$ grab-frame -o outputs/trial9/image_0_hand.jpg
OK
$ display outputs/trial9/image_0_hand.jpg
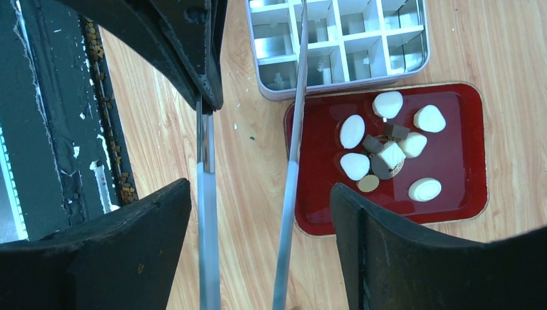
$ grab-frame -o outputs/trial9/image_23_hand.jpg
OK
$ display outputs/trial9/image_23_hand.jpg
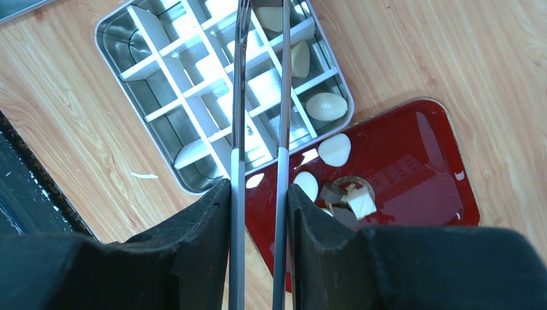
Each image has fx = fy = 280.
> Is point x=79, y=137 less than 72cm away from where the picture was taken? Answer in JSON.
{"result": true}
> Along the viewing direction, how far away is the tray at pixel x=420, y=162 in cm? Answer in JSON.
{"result_cm": 29.8}
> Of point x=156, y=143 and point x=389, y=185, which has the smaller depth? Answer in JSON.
{"result": "point x=156, y=143"}
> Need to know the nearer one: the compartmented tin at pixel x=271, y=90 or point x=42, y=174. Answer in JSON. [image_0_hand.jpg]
{"result": "compartmented tin at pixel x=271, y=90"}
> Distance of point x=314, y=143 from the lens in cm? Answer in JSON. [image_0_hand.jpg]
{"result_cm": 34.2}
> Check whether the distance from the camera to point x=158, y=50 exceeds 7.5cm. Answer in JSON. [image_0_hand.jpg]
{"result": true}
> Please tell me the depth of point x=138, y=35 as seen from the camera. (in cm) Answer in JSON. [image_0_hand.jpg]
{"result_cm": 10.2}
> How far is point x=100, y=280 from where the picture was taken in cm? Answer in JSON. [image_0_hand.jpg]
{"result_cm": 7.1}
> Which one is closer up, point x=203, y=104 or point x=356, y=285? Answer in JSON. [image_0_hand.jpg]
{"result": "point x=356, y=285"}
